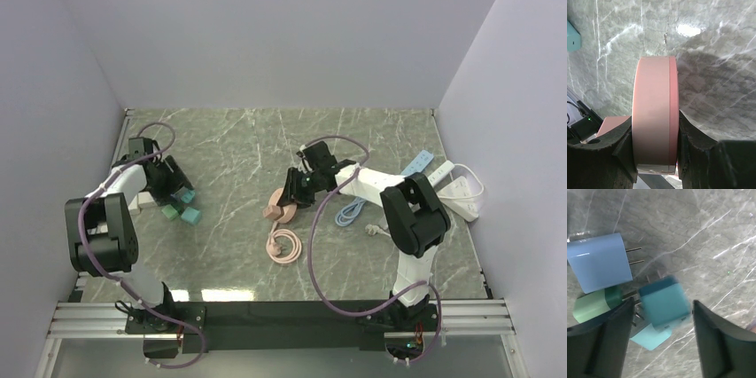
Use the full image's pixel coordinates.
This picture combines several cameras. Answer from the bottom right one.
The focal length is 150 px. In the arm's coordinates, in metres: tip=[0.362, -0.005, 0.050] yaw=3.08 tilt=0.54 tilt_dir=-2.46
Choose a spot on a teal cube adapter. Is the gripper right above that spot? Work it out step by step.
Teal cube adapter: at (664, 301)
Where the gripper would land: (663, 302)
Error right in the picture ≈ -0.004 m
Error up in the picture ≈ 0.011 m
Picture right, in the arm's axes = (cos(yaw), sin(yaw)) = (cos(3.08), sin(3.08)) = (-0.998, 0.062)
Picture up, in the arm's axes = (-sin(yaw), cos(yaw)) = (-0.062, -0.998)
Move = error right · picture right + error up · picture up = -0.004 · (-0.998, 0.062) + 0.011 · (-0.062, -0.998) = (0.003, -0.011) m
New position = tip + move = (0.362, -0.005) + (0.003, -0.011) = (0.365, -0.016) m
Distance to move = √(0.003² + (-0.011)²) = 0.011 m
Lined up (within 0.02 m)? 0.011 < 0.02, so yes
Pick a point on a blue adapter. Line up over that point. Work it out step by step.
Blue adapter: at (599, 262)
Where the gripper would land: (663, 302)
Error right in the picture ≈ -0.048 m
Error up in the picture ≈ 0.045 m
Picture right, in the arm's axes = (cos(yaw), sin(yaw)) = (cos(3.08), sin(3.08)) = (-0.998, 0.062)
Picture up, in the arm's axes = (-sin(yaw), cos(yaw)) = (-0.062, -0.998)
Move = error right · picture right + error up · picture up = -0.048 · (-0.998, 0.062) + 0.045 · (-0.062, -0.998) = (0.045, -0.048) m
New position = tip + move = (0.362, -0.005) + (0.045, -0.048) = (0.407, -0.053) m
Distance to move = √(0.045² + (-0.048)²) = 0.066 m
Lined up already (within 0.02 m)? 0.066 ≥ 0.02, so no
